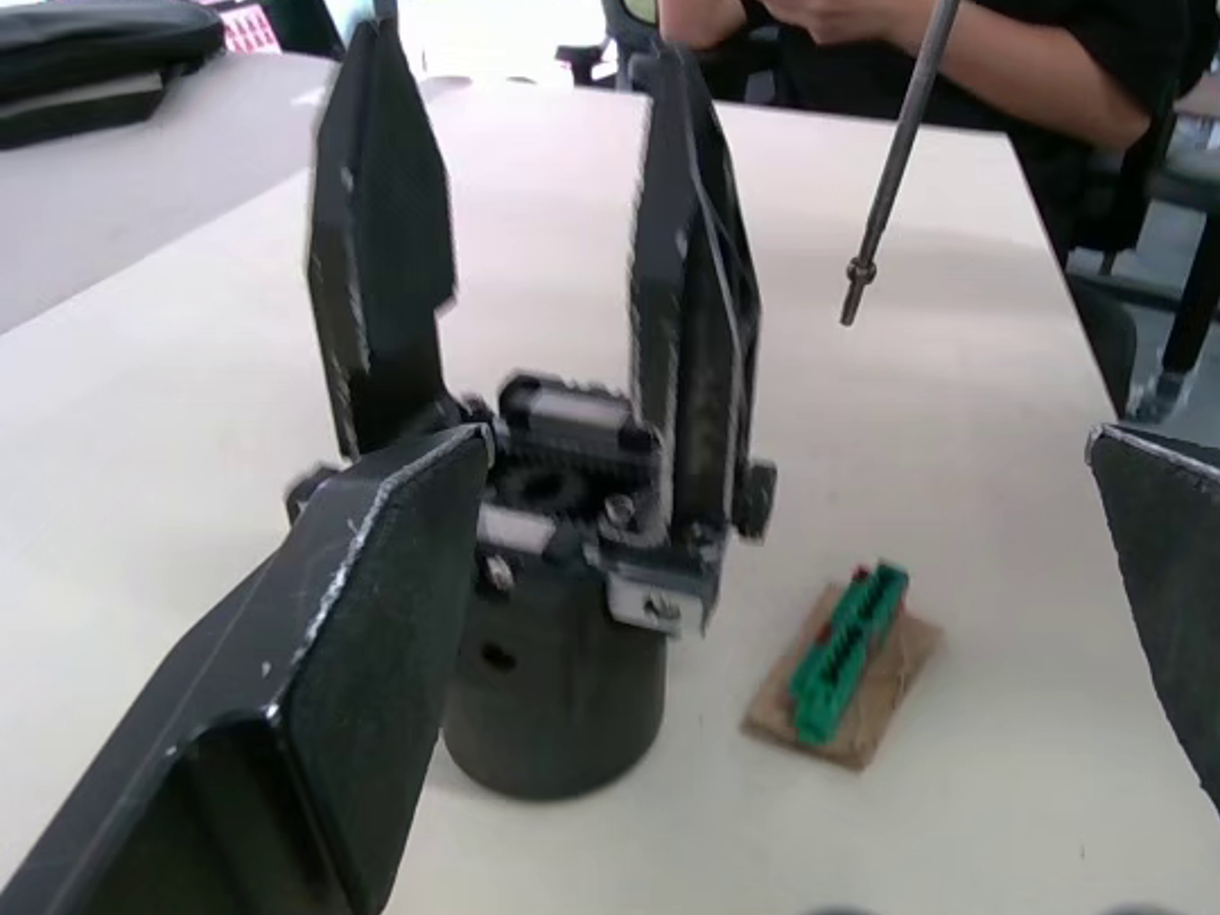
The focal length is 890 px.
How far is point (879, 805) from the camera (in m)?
0.17
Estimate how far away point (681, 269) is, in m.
0.12
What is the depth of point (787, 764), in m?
0.18
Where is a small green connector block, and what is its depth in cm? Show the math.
Position in the image: (825, 678)
Edges: (818, 639), (866, 664)
Size in the image = √((866 − 818)² + (664 − 639)²) = 54 px
Real size ≈ 1.2 cm
Depth = focal length × real size ÷ size in the image = 890 × 1.2 ÷ 54 = 19.8 cm
